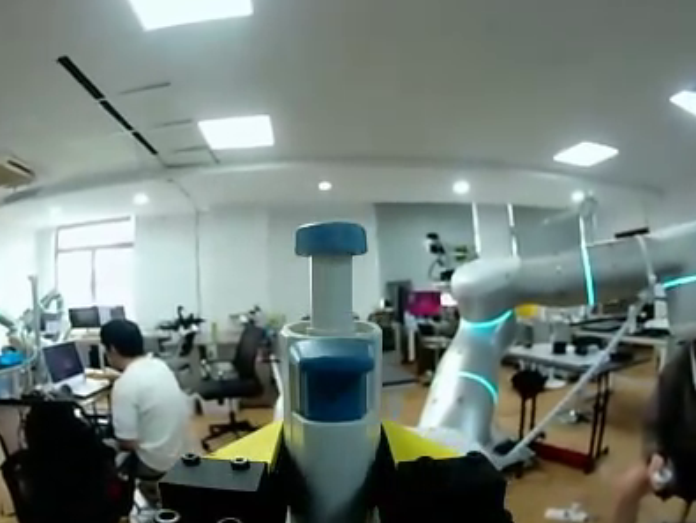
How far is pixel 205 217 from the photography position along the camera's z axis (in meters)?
5.161

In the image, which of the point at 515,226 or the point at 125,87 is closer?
the point at 125,87

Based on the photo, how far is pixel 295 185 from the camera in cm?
450.2

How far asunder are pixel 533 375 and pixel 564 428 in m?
1.216

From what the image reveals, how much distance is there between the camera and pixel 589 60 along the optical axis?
1.877 m

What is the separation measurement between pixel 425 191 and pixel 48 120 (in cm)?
447.6

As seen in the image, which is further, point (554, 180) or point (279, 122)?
point (554, 180)

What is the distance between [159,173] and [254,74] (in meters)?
1.968

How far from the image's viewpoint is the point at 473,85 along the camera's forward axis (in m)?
2.459

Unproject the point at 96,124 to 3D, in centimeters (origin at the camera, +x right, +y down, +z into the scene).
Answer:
(-198.0, -113.8, 234.5)

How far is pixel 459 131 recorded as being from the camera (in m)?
3.325

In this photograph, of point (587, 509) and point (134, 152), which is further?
point (134, 152)

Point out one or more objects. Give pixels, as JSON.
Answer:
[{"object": "pipette", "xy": [330, 356]}]

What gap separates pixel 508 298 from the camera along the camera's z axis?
0.582m

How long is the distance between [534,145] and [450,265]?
213.4 cm

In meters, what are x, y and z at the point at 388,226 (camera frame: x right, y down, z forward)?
(0.617, -0.536, 5.659)

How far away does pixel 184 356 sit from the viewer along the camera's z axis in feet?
7.410

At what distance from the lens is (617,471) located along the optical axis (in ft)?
5.381
